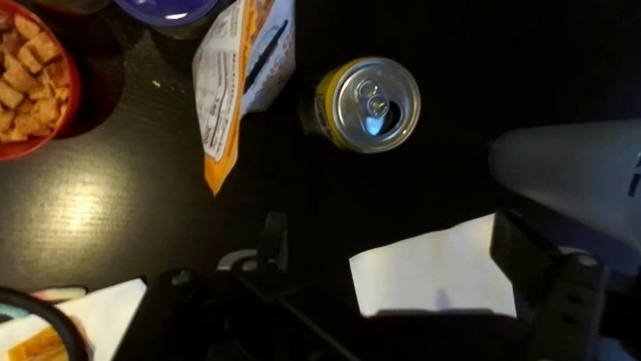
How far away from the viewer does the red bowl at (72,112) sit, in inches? 12.0 in
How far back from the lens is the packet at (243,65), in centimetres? 18.4 cm
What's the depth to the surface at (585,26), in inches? 15.7 in
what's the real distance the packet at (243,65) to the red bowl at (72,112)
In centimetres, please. 20.0 cm
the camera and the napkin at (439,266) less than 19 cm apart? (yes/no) no
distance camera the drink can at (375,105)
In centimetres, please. 22.6 cm
